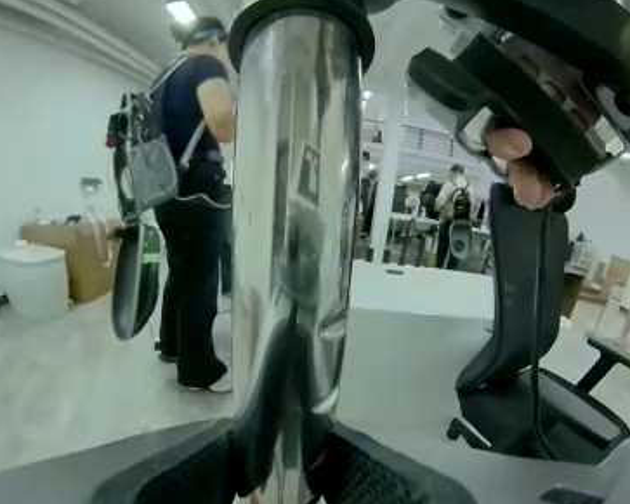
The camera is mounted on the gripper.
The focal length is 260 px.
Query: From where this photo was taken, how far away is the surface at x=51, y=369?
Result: 85.3 centimetres.
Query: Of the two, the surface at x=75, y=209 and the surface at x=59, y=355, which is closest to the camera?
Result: The surface at x=59, y=355.
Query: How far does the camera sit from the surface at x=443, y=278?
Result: 138.2 centimetres.
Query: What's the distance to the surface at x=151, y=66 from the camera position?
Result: 255.8 centimetres.
